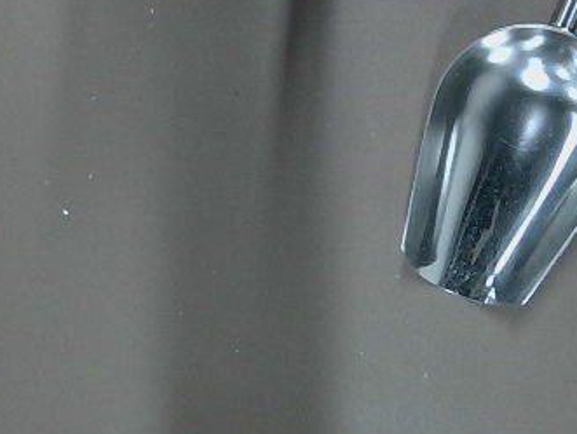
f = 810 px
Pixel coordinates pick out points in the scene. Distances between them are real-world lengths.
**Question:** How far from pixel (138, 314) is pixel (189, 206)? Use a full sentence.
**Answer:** The straight-line distance between pixel (189, 206) and pixel (138, 314) is 6.4 cm.

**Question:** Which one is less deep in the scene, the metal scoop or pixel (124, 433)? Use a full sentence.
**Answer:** Of the metal scoop and pixel (124, 433), the lower depth value goes to the metal scoop.

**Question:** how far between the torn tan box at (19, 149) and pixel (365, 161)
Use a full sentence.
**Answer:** The camera can't see the torn tan box from here.

